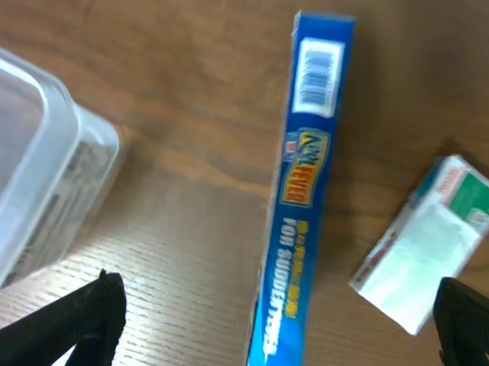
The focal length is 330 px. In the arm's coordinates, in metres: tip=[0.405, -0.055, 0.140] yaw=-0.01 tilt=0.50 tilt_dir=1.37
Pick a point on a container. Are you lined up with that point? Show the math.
Container: pixel (39, 148)
Going straight down, the gripper lands at: (268, 269)
Gap right in the image: about -0.101 m
Gap up in the image: about 0.052 m
Image right, in the arm's axes = (cos(yaw), sin(yaw)) = (cos(-0.01), sin(-0.01)) = (1.000, -0.010)
Image up, in the arm's axes = (-sin(yaw), cos(yaw)) = (0.010, 1.000)
Move = gap right * image right + gap up * image up = -0.101 * (1.000, -0.010) + 0.052 * (0.010, 1.000) = (-0.100, 0.053) m
New position = tip + move = (0.405, -0.055) + (-0.100, 0.053) = (0.305, -0.002) m
Length of the move = sqrt((-0.100)^2 + 0.053^2) = 0.113 m
Lined up (within 0.02 m)? 0.113 >= 0.02, so no
